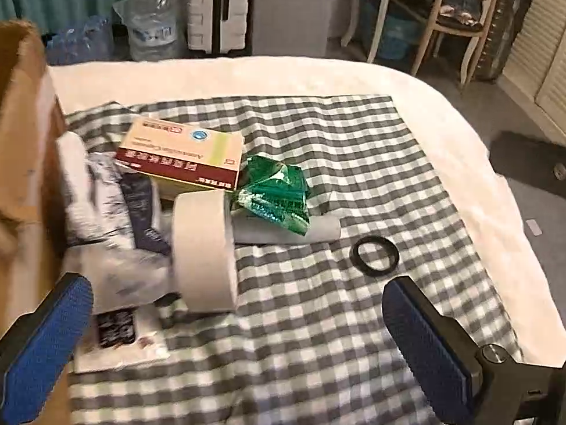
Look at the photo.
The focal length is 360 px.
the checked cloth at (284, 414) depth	18 centimetres
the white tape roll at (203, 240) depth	19 centimetres
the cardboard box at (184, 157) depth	29 centimetres
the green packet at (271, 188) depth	26 centimetres
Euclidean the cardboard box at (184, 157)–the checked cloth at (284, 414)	20 centimetres
